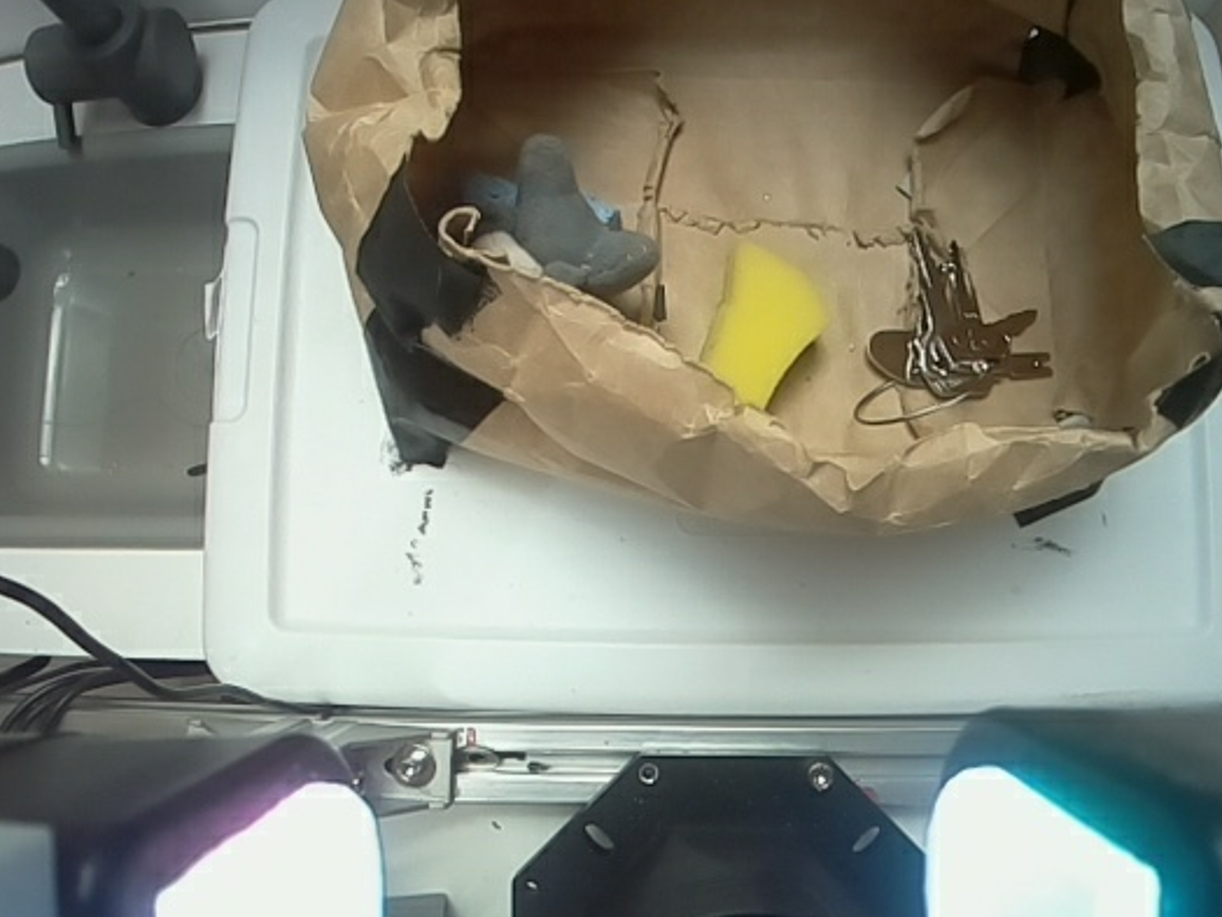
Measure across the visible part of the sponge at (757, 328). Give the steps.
Real size: about 3.5 cm
Edge pixels: (720, 303), (800, 356)
Apparent size = sqrt((800 - 720)^2 + (356 - 303)^2) = 96 px
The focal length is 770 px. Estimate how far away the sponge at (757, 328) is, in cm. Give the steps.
Depth = focal length * real size / apparent size = 770 * 3.5 / 96 = 28.1 cm
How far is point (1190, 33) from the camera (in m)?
0.192
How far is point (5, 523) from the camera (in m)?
0.317
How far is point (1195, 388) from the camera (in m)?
0.173
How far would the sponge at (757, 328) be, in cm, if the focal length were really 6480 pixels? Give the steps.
Depth = focal length * real size / apparent size = 6480 * 3.5 / 96 = 236.2 cm
